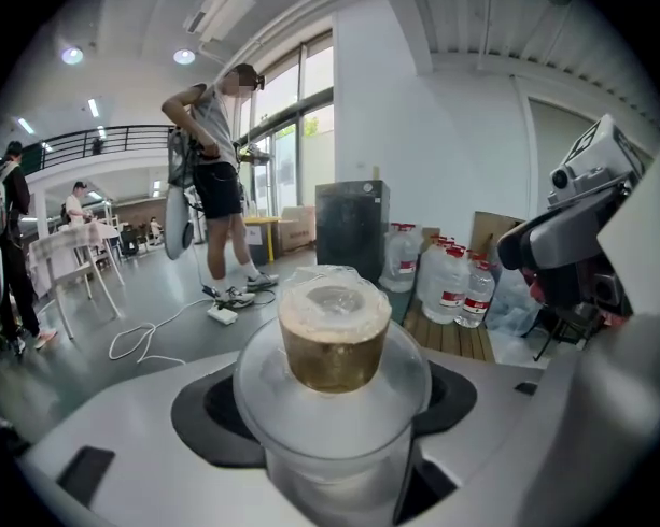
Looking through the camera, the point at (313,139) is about 2.4 metres away.
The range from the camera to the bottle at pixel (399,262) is 1.2 metres.
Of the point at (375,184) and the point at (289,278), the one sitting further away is the point at (289,278).
